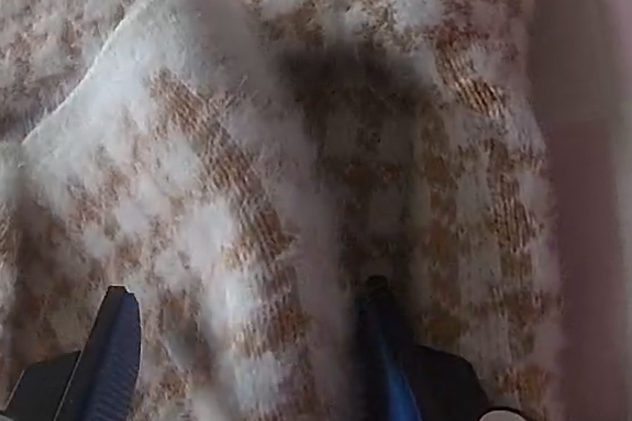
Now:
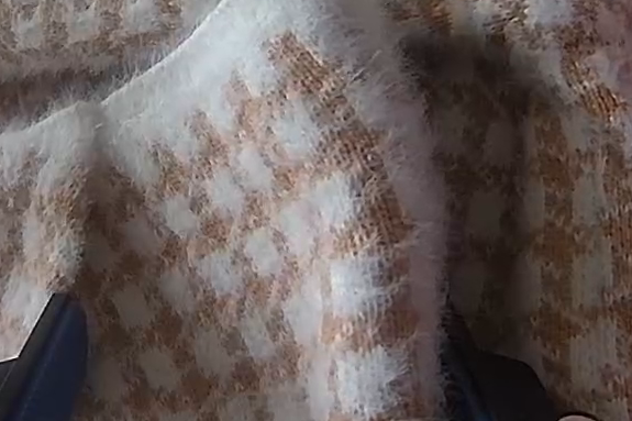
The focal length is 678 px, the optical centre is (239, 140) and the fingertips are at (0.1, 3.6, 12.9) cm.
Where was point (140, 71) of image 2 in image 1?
[48, 113]
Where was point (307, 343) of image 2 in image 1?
[216, 350]
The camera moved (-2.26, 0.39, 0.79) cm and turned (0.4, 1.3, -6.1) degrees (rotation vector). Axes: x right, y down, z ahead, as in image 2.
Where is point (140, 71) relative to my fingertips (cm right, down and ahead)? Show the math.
Match in image 1: (48, 113)
Lens distortion: small
Corrected for the turn = (48, 113) rotated by (-0.4, -1.3, 6.1) degrees = (35, 96)
Parallax in x = 35 - 140 = -105 px
Pixels from centre = 35 - 239 = -204 px
Depth = (focal length · move right - pixels from centre · move ahead) / parallax = (678 · (-2.26) - (-204) · 0.79) / (-105) = (-1532.28 - (-161.16)) / (-105) = -1371.12 / (-105) = 13.1 cm
Right of the camera = (x - centre x) · depth / focal length = (140 - 239) · 13.1 / 678 = -1.9 cm
Down from the camera = (y - centre y) · depth / focal length = (71 - 140) · 13.1 / 678 = -1.3 cm
Offset = (right, down, depth) - fingertips = (-1.9, -1.3, 13.1) - (0.1, 3.6, 12.9) = (-2.0, -4.9, 0.2) cm
Between the fingers? no
